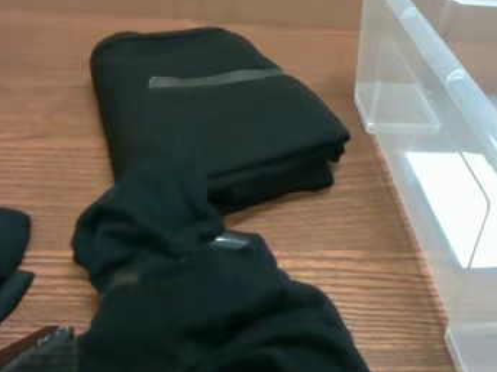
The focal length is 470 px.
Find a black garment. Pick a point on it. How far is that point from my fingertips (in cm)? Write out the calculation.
Where the fingertips would meet: at (297, 355), depth ≈ 9.5 cm
Black garment: at (244, 119), depth ≈ 33.7 cm
Ahead = object depth - fingertip depth = 33.7 - 9.5 = 24.2 cm
Right of the fingertips ≈ -4.1 cm
Down from the fingertips ≈ -8.3 cm
Straight-line distance = √(ahead² + right² + down²) = √(24.2² + (-4.1)² + (-8.3)²) = 25.9 cm
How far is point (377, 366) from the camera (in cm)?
25.6
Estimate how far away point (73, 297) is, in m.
0.27
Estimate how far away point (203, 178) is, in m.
0.29
